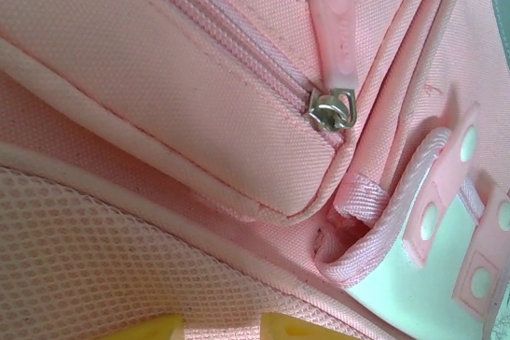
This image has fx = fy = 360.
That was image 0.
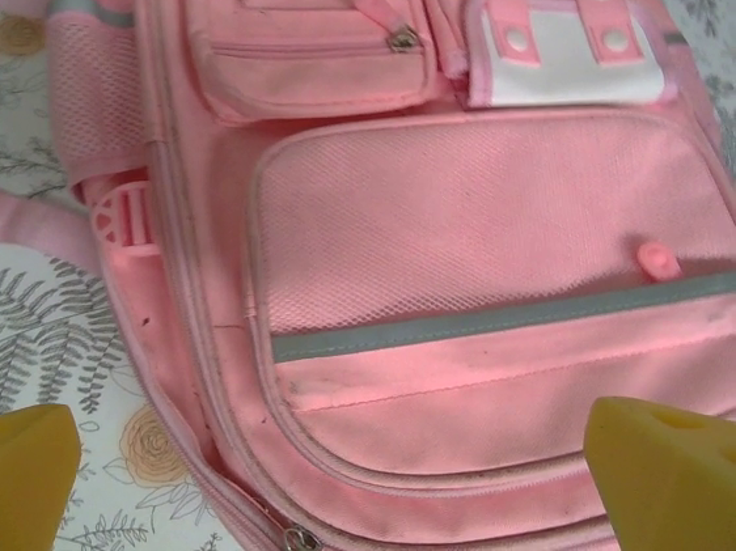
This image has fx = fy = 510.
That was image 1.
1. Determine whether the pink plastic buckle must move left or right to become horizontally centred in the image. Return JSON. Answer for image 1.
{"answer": "right"}
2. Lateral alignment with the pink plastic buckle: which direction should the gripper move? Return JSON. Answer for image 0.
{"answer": "right"}
